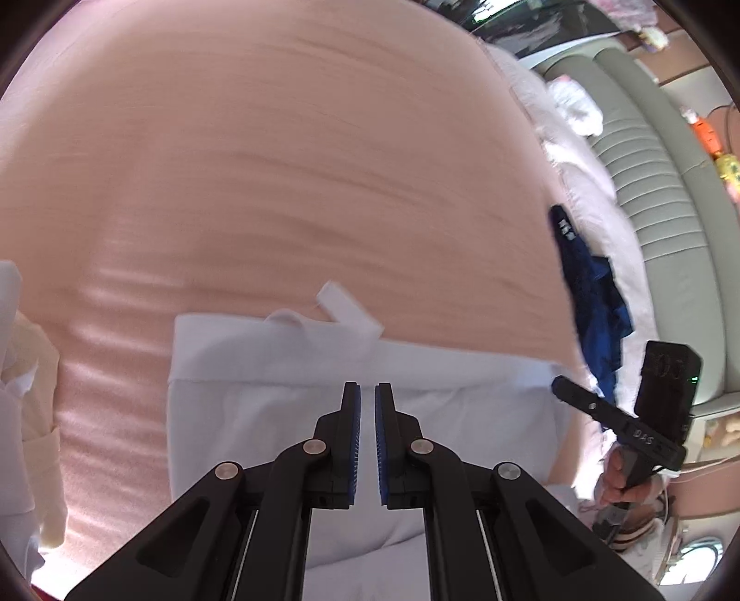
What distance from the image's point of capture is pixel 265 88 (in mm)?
188

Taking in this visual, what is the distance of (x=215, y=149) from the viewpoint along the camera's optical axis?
0.523 ft

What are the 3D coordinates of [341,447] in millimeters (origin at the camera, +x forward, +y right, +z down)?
(83, -8, 41)

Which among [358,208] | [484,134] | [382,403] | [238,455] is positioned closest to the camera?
[382,403]

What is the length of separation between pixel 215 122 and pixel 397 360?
9.07 inches

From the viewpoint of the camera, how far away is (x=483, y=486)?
0.068 meters

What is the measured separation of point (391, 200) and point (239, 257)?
13.1 centimetres

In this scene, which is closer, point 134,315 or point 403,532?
point 134,315

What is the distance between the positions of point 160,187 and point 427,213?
8.42 inches

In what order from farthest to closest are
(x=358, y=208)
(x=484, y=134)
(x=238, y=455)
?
(x=484, y=134), (x=358, y=208), (x=238, y=455)

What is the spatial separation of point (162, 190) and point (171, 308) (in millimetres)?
82

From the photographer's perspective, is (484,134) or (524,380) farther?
(484,134)

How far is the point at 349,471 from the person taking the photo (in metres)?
0.076

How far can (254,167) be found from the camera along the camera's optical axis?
0.171 m

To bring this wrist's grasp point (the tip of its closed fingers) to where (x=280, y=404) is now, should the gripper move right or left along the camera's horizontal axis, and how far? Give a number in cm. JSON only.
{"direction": "left", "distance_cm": 4.8}

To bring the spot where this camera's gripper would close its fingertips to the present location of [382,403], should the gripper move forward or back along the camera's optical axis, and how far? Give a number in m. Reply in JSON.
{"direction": "back", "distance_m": 0.027}

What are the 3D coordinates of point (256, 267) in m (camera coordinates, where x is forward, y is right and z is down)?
(0.161, -0.066, -0.030)

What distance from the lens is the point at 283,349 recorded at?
0.504ft

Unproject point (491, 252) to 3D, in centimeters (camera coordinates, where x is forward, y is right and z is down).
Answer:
(27.1, 12.9, -6.7)

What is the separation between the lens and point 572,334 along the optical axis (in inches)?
13.40

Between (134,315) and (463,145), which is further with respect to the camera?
(463,145)

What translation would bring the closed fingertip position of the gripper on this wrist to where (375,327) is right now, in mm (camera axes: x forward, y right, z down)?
(58, 6, -28)

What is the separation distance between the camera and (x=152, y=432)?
114 mm

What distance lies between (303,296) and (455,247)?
0.485 ft

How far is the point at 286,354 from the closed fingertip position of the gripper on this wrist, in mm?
52

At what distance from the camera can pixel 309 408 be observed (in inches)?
6.19

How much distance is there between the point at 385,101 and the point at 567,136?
26.25 inches
